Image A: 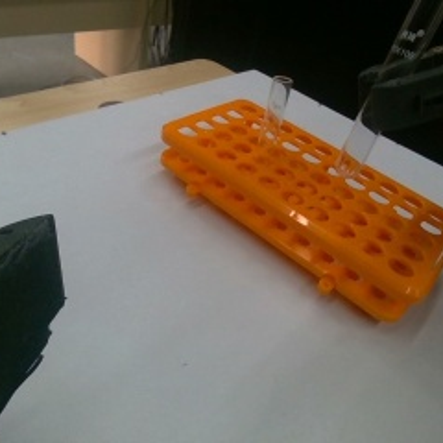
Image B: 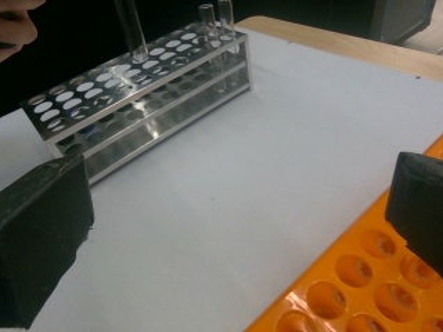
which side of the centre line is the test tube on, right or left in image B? left
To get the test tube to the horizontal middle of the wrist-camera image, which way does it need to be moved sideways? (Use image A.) left
